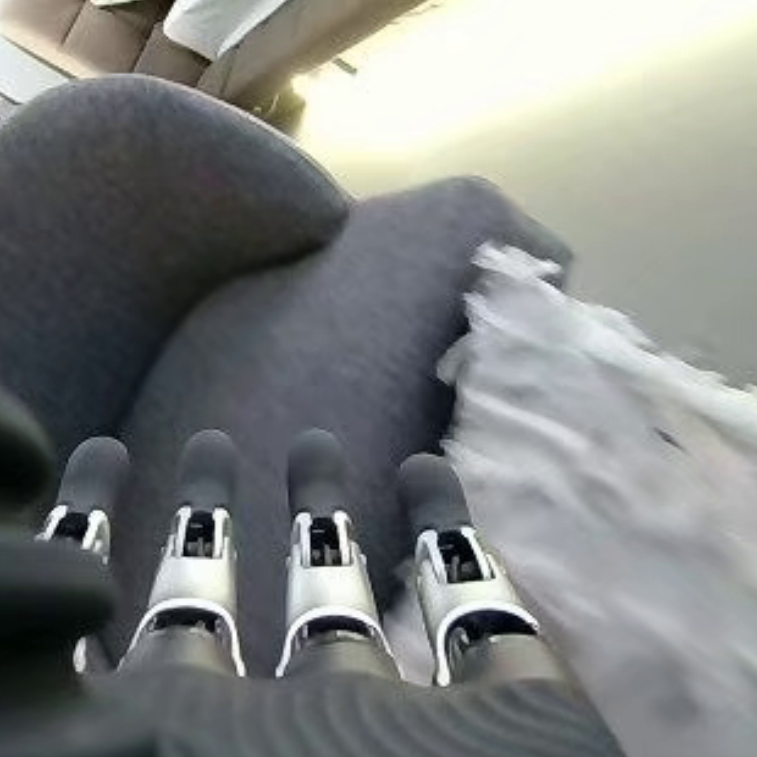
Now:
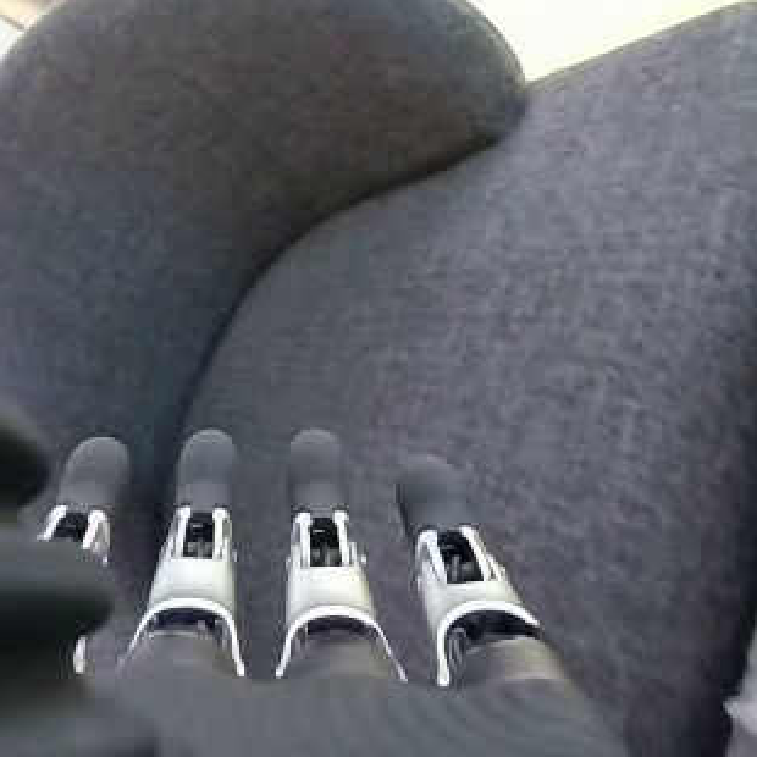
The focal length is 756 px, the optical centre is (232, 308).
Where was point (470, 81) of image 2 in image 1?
[298, 205]
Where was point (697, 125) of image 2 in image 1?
[412, 265]
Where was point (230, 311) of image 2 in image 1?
[156, 347]
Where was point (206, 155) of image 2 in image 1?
[130, 230]
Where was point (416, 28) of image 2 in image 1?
[258, 166]
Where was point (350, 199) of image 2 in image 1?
[237, 271]
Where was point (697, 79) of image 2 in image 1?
[421, 229]
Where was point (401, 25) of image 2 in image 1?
[248, 163]
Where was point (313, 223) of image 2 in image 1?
[216, 284]
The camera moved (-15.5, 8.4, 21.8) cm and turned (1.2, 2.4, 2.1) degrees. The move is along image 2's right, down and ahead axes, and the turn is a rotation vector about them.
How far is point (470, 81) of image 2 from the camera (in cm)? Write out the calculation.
In image 1: (298, 205)
Lens distortion: small
Corrected for the turn = (298, 205) rotated by (-1.2, -2.4, -2.1) degrees = (263, 220)
Disparity in x = 263 − 470 = -207 px
Pixels from centre = 263 − 232 = 31 px
Depth = (focal length × move right − pixels from centre × move ahead) / disparity = (756 × (-15.5) − 31 × 21.8) / (-207) = (-11718 − 675.8) / (-207) = -12393.8 / (-207) = 59.9 cm
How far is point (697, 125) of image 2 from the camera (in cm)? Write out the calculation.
In image 1: (412, 265)
Lens distortion: too large to triangulate
Estimated depth ≈ 47.8 cm
